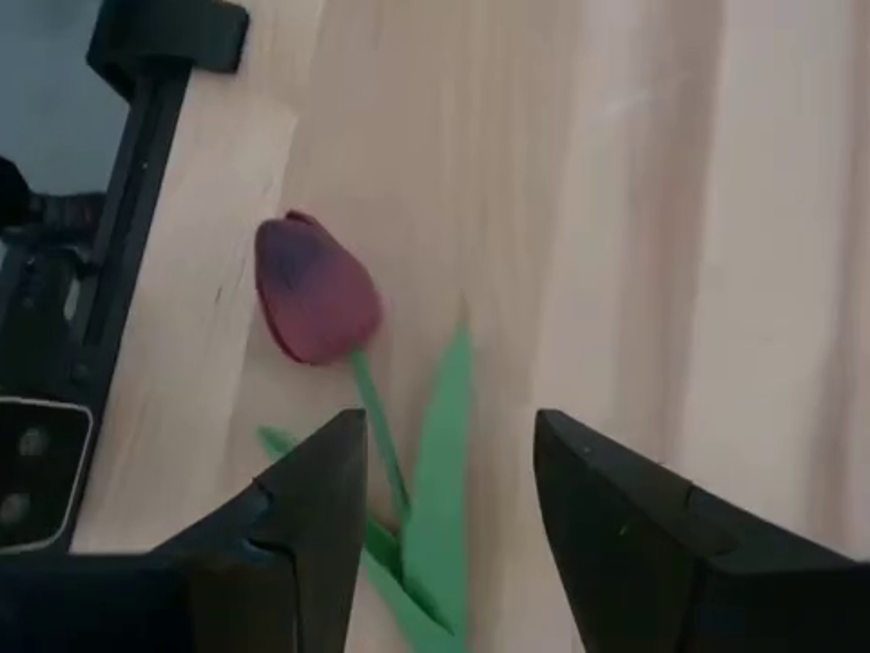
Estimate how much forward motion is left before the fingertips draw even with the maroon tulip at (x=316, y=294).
About 6.3 centimetres along the axis.
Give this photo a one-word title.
Tulip
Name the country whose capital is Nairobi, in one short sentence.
Nairobi is the capital of Kenya.
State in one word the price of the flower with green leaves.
Unknown
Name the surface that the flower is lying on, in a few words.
A light wooden surface
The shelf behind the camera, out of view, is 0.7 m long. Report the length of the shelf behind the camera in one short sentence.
The shelf is 0.7 m long.
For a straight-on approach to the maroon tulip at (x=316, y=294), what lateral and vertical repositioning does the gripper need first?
3.4 centimetres left and 0.7 centimetres up, then it's aligned.
